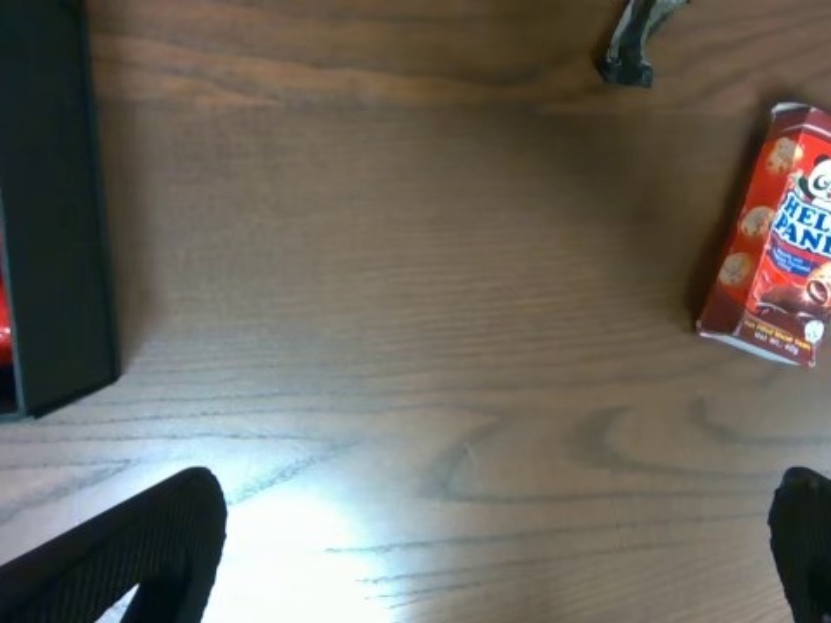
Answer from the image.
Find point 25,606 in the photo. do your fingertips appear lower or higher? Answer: The fingertips are higher in the photo.
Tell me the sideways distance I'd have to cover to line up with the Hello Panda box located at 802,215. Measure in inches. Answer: Looks like 7.0 in to the right.
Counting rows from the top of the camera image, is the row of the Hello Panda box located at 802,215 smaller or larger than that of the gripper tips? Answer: The row number is smaller for the Hello Panda box located at 802,215.
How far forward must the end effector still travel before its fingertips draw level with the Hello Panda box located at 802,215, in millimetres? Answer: 249 mm or so.
